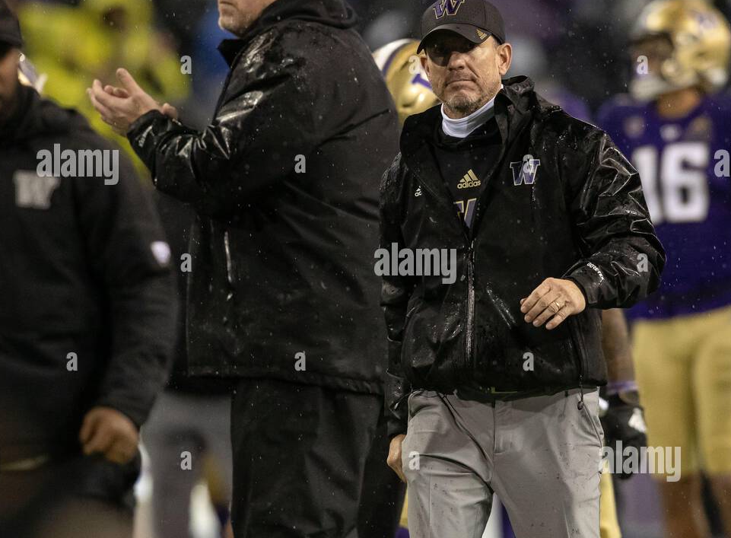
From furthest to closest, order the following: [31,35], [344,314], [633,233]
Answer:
[31,35], [344,314], [633,233]

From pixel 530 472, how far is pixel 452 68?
0.88 meters

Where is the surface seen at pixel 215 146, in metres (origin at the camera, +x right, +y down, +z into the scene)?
(-0.34, -0.28, 6.93)

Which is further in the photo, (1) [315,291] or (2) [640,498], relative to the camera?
(2) [640,498]

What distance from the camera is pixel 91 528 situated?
7.88m

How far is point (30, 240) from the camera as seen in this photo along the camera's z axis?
7.93 m

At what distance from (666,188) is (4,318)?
2.62 metres

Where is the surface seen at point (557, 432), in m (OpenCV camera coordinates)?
(0.39, 0.33, 6.12)

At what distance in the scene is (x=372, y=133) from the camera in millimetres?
7430

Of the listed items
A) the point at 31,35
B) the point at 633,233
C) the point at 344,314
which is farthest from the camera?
the point at 31,35

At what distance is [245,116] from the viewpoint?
6.99 m

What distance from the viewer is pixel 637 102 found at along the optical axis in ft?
32.3

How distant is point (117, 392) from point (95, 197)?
1.68 ft

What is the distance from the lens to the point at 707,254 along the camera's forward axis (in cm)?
971

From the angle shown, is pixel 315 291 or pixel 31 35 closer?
pixel 315 291

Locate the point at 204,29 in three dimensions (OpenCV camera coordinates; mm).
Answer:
(-515, -765, 9744)

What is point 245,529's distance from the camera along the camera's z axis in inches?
276

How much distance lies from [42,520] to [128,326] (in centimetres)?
55

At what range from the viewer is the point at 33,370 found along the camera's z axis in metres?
7.98

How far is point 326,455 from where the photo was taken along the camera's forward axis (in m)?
7.04

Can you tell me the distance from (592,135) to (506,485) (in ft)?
2.50

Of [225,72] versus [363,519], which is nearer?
[363,519]

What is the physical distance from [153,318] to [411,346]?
1.75 metres
